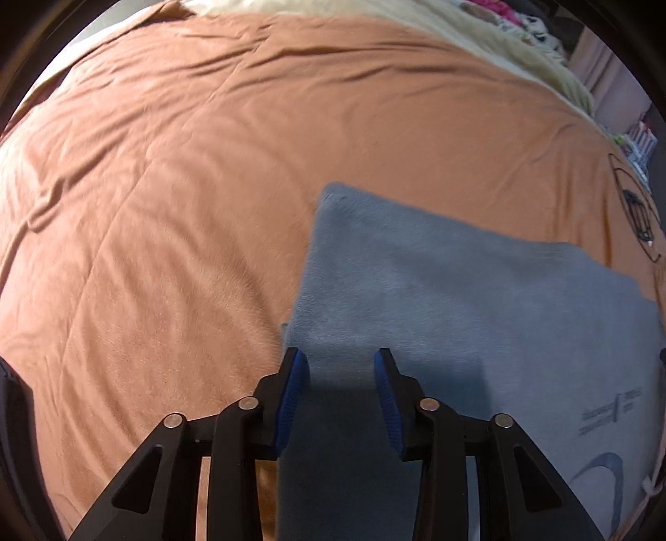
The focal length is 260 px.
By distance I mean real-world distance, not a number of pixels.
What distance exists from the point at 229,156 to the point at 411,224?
0.15 m

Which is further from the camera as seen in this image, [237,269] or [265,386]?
[237,269]

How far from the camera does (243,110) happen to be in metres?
0.20

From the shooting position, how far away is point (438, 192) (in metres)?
0.18

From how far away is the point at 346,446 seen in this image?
110mm

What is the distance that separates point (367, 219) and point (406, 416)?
0.12 m

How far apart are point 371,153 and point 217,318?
167mm

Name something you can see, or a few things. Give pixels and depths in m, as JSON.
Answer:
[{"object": "blanket", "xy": [166, 187], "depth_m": 0.163}]

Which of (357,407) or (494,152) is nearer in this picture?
(357,407)

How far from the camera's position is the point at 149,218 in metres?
0.15

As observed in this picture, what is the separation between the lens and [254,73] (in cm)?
22.6

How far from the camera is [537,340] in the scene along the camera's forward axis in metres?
0.13

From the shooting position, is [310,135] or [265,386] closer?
[265,386]

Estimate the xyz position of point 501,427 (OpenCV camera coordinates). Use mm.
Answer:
(53, 45, 61)

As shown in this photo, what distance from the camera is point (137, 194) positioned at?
0.16 m

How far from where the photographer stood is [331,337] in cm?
12.8

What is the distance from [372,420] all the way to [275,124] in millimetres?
240

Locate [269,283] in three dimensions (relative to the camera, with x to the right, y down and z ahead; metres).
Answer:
(-0.038, -0.003, 0.144)
